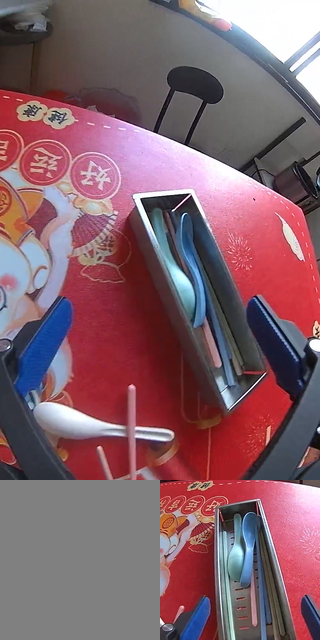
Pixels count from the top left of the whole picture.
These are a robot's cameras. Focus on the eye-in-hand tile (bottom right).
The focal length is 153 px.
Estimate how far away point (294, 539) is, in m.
0.298
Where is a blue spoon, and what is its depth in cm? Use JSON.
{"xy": [249, 550], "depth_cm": 26.5}
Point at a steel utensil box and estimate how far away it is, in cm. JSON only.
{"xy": [281, 587], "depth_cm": 20.6}
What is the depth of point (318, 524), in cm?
31.4
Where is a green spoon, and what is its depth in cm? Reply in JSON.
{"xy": [236, 555], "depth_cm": 26.5}
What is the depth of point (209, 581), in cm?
26.7
